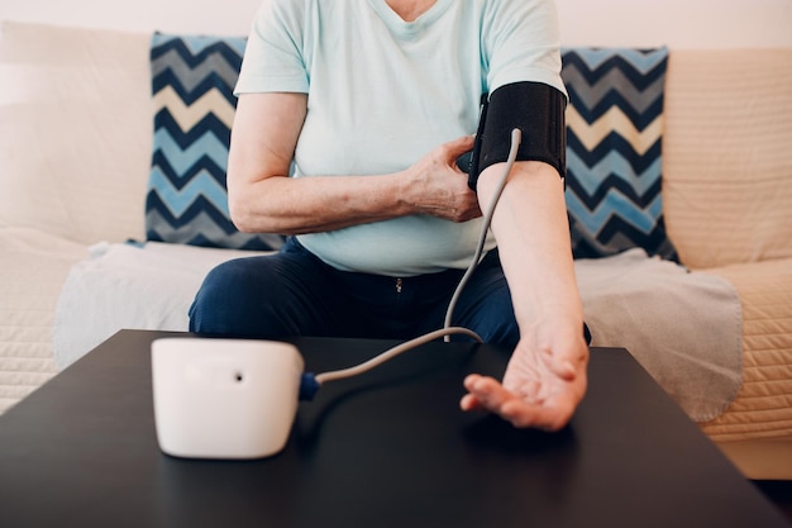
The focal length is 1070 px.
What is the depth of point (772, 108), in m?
2.327
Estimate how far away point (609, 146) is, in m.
2.325
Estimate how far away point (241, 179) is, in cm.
153.2
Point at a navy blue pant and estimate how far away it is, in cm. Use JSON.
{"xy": [347, 301], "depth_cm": 154.8}
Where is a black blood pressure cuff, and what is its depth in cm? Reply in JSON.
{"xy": [528, 119], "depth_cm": 132.4}
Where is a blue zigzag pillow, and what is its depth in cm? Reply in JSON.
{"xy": [194, 142], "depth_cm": 229.8}
